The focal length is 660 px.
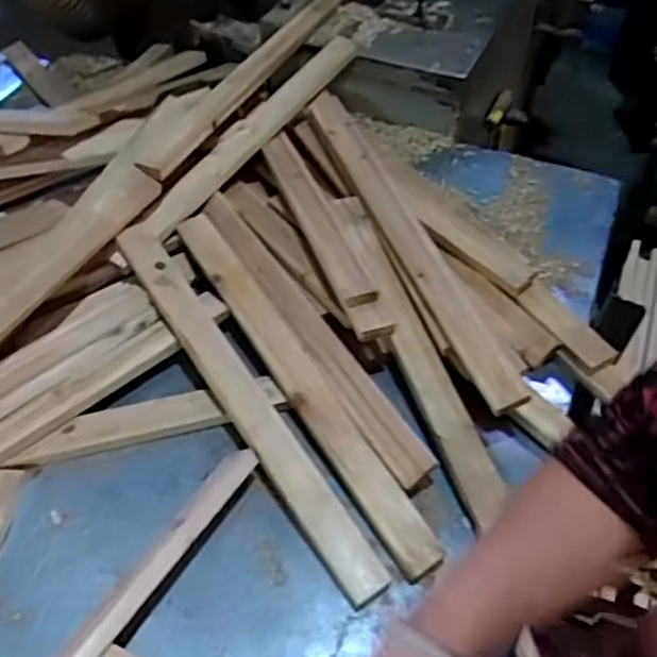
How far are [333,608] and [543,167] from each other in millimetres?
765

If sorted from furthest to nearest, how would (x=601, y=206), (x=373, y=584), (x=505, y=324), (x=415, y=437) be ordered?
(x=601, y=206)
(x=505, y=324)
(x=415, y=437)
(x=373, y=584)

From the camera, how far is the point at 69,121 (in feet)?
2.70

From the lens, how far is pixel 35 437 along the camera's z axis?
0.69m

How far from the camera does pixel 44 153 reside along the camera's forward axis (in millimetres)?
902

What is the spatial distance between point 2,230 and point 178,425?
0.40 metres

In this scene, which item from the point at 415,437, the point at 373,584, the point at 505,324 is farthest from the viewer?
the point at 505,324

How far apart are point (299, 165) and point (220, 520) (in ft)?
1.63

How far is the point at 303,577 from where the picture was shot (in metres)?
0.61

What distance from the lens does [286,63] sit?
1.14 m

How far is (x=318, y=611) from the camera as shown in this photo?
59.4 centimetres

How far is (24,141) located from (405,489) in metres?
0.65

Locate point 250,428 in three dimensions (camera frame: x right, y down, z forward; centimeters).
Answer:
(-8.0, 10.3, 67.7)

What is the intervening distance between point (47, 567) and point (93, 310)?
11.61 inches

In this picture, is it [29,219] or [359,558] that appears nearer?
[359,558]

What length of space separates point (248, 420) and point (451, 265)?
316 millimetres

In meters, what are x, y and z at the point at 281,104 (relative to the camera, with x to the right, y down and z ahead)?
(-0.070, -0.333, 0.988)

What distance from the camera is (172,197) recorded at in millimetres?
872

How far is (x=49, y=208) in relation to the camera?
2.942 feet

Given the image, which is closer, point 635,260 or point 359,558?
point 359,558

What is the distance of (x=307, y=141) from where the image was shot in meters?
1.02

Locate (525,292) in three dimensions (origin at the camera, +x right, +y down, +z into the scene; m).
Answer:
(0.243, -0.044, 0.817)

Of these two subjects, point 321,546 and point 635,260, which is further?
point 635,260
